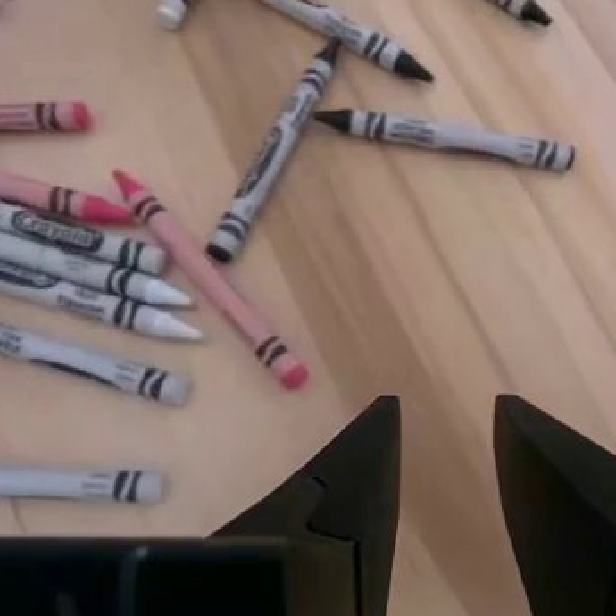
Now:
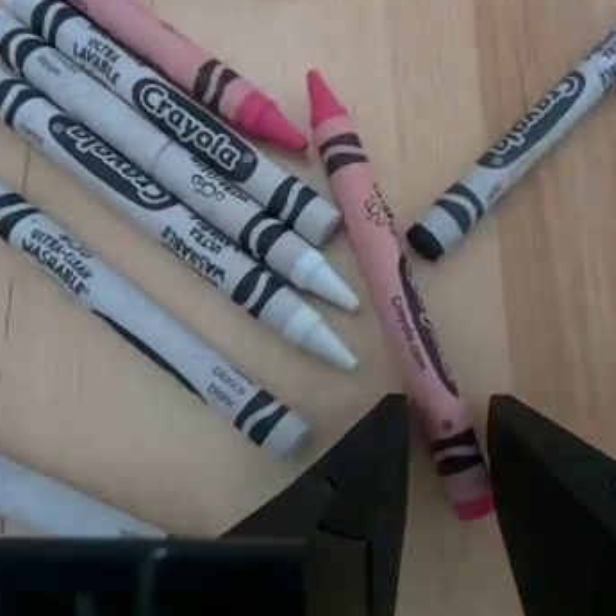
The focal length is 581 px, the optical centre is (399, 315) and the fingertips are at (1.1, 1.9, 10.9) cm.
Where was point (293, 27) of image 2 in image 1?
[100, 151]
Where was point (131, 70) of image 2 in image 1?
[6, 209]
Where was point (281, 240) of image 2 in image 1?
[132, 279]
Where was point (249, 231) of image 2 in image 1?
[110, 280]
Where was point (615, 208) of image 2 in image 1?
[329, 195]
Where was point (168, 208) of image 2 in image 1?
[56, 284]
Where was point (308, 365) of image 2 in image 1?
[173, 345]
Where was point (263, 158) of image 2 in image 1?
[106, 233]
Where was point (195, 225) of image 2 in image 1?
[76, 289]
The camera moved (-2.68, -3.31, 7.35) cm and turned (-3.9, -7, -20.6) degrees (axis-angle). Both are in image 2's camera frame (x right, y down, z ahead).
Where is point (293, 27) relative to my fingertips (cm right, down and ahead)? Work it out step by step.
Match in image 1: (100, 151)
Lens distortion: small, but the point shifts too little to triangulate reliably
Depth by eye ≈ 12.1 cm
Right of the camera = (x - centre x) * depth / focal length = (293 - 399) * 12.1 / 581 = -2.2 cm
Down from the camera = (y - centre y) * depth / focal length = (27 - 315) * 12.1 / 581 = -6.0 cm
Offset = (right, down, depth) - fingertips = (-2.2, -6.0, 12.1) - (1.1, 1.9, 10.9) = (-3.3, -7.9, 1.2) cm
Between the fingers? no
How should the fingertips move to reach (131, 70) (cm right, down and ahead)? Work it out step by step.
Match in image 1: (6, 209)
Lens distortion: small, but the point shifts too little to triangulate reliably
Depth by eye ≈ 11.1 cm
Right of the camera = (x - centre x) * depth / focal length = (131 - 399) * 11.1 / 581 = -5.1 cm
Down from the camera = (y - centre y) * depth / focal length = (70 - 315) * 11.1 / 581 = -4.7 cm
Offset = (right, down, depth) - fingertips = (-5.1, -4.7, 11.1) - (1.1, 1.9, 10.9) = (-6.2, -6.6, 0.2) cm
Between the fingers? no
